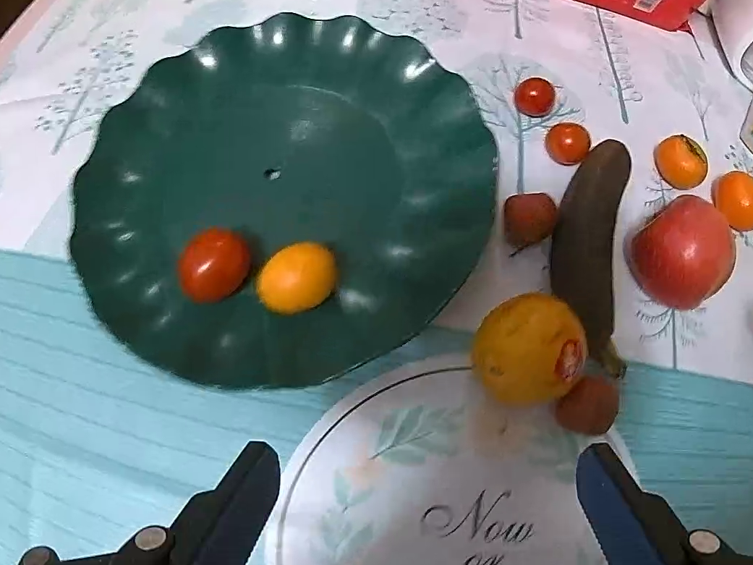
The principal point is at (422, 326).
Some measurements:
Tell me the x, y and z of the sticker as seen from the camera, in metres, with x right, y down, z forward.
Answer: (0.062, 0.011, 0.181)
Estimate where the red apple is relative to the camera in 3D, returning x, y, z in metres with axes x right, y down, z forward.
Answer: (0.136, -0.042, 0.200)
Where is the dark banana located with respect to the camera? Answer as x, y, z in metres, with axes x right, y down, z forward.
Answer: (0.087, -0.052, 0.219)
